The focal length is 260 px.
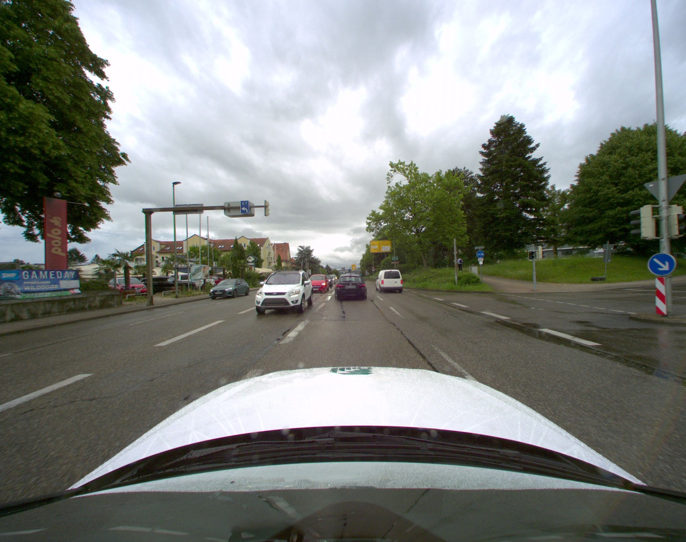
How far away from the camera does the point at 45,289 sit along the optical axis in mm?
11220

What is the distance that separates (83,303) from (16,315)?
8.36 ft

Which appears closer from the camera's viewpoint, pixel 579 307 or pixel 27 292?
pixel 579 307

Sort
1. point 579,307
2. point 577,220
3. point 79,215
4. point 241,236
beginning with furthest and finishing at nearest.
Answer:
point 241,236
point 577,220
point 79,215
point 579,307

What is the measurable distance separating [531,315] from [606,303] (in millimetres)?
4866

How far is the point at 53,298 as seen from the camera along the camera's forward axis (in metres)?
11.5

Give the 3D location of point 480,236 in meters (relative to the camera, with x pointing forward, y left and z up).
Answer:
(42.51, -21.94, 5.32)

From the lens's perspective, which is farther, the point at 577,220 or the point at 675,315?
the point at 577,220

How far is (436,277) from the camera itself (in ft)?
79.8

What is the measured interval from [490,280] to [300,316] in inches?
784

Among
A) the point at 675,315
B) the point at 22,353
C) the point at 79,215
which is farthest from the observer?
the point at 79,215

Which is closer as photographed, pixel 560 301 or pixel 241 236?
pixel 560 301

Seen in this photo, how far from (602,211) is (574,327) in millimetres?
29689

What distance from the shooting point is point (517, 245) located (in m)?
36.9

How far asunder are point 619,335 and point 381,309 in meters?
6.75

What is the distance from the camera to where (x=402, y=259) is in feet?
123

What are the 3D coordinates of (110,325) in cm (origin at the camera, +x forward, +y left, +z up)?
(916, 847, -196)

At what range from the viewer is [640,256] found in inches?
1046

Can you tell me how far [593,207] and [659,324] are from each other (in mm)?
27425

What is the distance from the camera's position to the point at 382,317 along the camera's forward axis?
866 cm

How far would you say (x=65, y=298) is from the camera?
469 inches

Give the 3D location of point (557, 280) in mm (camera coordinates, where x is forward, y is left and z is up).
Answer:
(20633, -16846, -844)

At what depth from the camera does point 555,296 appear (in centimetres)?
1394
